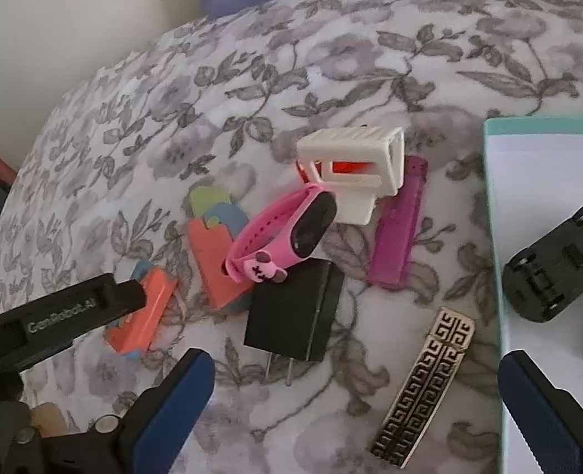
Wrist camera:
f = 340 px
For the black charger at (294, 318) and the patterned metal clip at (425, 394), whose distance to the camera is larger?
My answer is the black charger.

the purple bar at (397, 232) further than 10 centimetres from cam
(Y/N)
Y

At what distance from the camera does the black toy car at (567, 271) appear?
About 11.7 centimetres.

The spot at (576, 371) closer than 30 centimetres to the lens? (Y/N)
Y

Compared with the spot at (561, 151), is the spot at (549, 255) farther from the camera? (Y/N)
N

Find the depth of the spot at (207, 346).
Looks like 20.8 centimetres.

